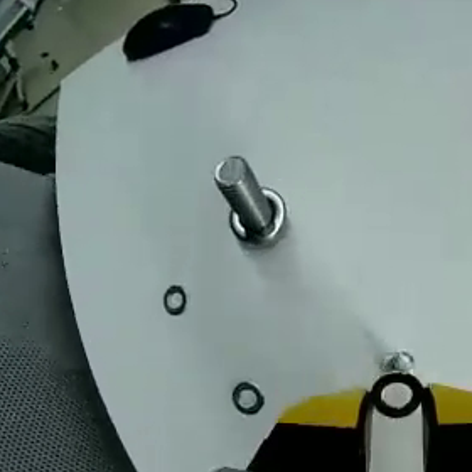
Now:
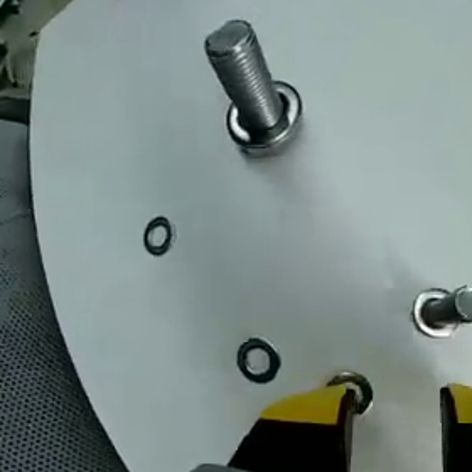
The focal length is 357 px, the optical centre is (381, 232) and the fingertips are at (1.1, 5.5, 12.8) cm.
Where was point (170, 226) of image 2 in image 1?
[184, 294]
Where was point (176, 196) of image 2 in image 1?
[186, 269]
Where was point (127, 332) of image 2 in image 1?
[147, 371]
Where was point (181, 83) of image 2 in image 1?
[191, 171]
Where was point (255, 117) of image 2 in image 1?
[250, 221]
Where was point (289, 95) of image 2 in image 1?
[277, 202]
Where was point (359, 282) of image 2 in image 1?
[338, 344]
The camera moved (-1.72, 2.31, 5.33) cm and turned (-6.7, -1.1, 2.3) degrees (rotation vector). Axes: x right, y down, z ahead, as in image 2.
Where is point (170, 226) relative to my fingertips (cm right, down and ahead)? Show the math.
In image 1: (184, 294)
Lens distortion: too large to triangulate
Depth: about 15.2 cm
Right of the camera: about -10.3 cm
Down from the camera: about -0.3 cm
From the fingertips = (right, down, depth) - fingertips = (-10.3, -0.3, 15.2) - (1.1, 5.5, 12.8) = (-11.4, -5.8, 2.4) cm
If I closed now, would that point be between the fingertips? no
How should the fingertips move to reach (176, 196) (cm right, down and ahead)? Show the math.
In image 1: (186, 269)
Lens distortion: too large to triangulate
Depth: about 15.6 cm
Right of the camera: about -10.2 cm
Down from the camera: about -1.8 cm
From the fingertips = (right, down, depth) - fingertips = (-10.2, -1.8, 15.6) - (1.1, 5.5, 12.8) = (-11.3, -7.3, 2.8) cm
If I closed now, would that point be between the fingertips? no
